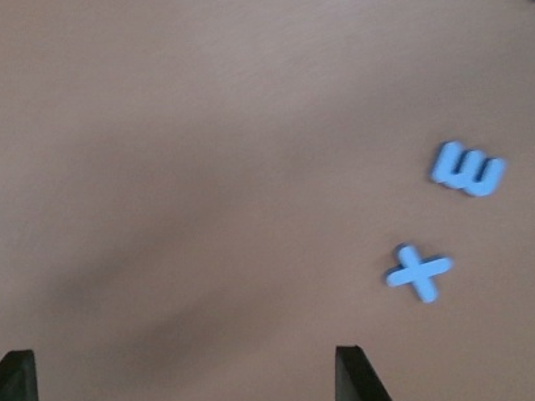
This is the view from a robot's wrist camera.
What's the sideways correction so the jaws line up with the blue W-shaped letter?
(A) right: 15 cm
(B) left: 15 cm
-> A
Distance the end effector must still advance to draw level with the blue W-shaped letter?
(A) 7 cm
(B) 41 cm
(C) 23 cm
(D) 13 cm
-> D
In the camera on the hand, the blue W-shaped letter is how much up or down from the gripper center line?
(A) down: 5 cm
(B) up: 5 cm
-> B
